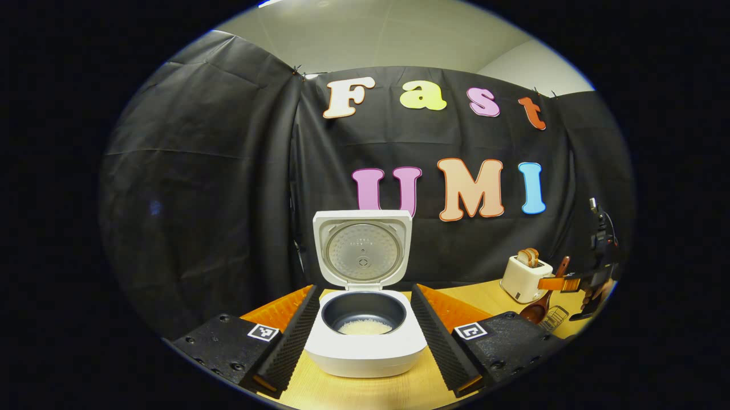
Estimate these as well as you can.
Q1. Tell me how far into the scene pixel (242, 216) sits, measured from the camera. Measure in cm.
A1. 51.3

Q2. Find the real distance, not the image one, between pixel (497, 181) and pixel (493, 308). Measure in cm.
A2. 60.6

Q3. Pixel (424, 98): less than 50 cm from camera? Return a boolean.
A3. false

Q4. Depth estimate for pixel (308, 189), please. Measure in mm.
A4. 787

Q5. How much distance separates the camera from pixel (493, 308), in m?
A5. 0.426

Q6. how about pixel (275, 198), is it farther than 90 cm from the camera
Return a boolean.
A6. false

